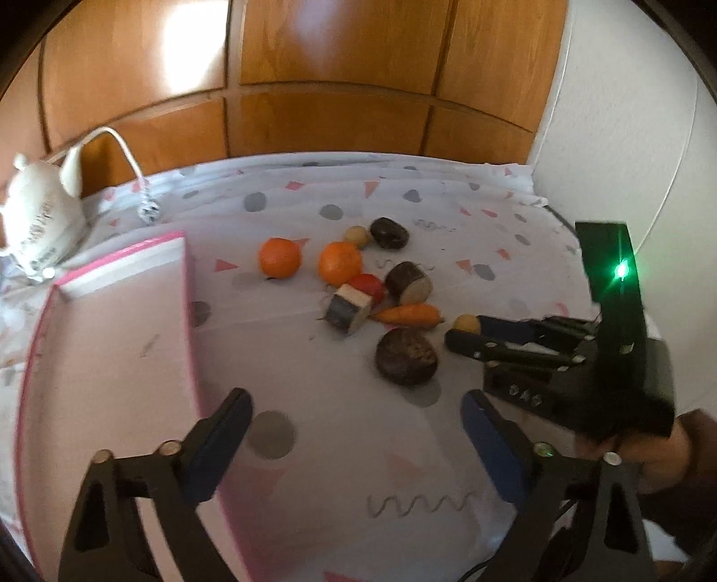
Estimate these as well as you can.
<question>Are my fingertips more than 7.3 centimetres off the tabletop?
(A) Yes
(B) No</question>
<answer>(B) No</answer>
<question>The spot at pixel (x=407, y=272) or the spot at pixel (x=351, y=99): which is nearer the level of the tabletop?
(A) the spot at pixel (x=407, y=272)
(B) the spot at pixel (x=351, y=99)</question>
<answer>(A) the spot at pixel (x=407, y=272)</answer>
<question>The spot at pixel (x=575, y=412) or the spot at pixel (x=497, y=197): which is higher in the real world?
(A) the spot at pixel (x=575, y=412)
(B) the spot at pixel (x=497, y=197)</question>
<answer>(A) the spot at pixel (x=575, y=412)</answer>
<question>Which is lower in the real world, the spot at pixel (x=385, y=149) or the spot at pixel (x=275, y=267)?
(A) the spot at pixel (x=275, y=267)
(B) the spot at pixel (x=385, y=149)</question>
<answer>(A) the spot at pixel (x=275, y=267)</answer>
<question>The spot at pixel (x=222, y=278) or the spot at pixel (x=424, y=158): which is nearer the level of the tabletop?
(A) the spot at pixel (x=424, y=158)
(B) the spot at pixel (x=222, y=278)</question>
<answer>(B) the spot at pixel (x=222, y=278)</answer>
